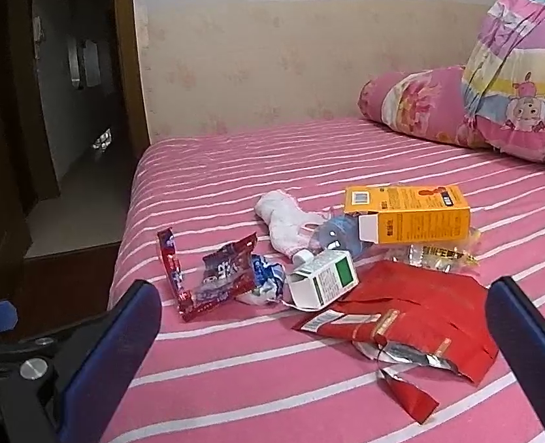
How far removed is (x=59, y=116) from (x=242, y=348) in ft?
11.217

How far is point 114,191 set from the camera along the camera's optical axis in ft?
8.925

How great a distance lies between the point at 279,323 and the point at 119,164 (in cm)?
325.0

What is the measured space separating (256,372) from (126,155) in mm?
3563

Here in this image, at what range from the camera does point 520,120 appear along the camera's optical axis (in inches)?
27.77

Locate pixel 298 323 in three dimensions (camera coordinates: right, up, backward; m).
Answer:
(0.026, -0.110, -0.422)

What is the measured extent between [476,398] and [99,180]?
318.0cm

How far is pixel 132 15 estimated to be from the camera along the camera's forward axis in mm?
1524

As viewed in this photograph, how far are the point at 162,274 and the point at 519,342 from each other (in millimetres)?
508

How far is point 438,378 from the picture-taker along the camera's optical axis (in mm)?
313

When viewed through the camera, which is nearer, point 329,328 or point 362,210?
point 329,328

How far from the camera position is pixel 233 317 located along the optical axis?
1.466ft

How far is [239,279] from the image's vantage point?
442mm

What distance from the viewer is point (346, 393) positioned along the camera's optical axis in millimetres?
318

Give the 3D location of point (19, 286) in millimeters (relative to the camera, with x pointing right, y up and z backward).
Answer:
(-1162, -328, -1573)

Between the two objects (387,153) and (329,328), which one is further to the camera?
(387,153)

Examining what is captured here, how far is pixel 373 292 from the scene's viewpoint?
0.403 m

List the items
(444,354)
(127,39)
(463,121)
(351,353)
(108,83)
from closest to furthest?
1. (444,354)
2. (351,353)
3. (463,121)
4. (127,39)
5. (108,83)

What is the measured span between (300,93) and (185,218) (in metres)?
1.311

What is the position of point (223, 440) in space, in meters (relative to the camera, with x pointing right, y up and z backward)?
(-0.043, -0.174, -0.286)

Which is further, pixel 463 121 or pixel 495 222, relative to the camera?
pixel 463 121

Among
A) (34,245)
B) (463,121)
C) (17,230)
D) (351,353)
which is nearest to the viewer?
(351,353)

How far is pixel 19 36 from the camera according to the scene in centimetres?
226.3
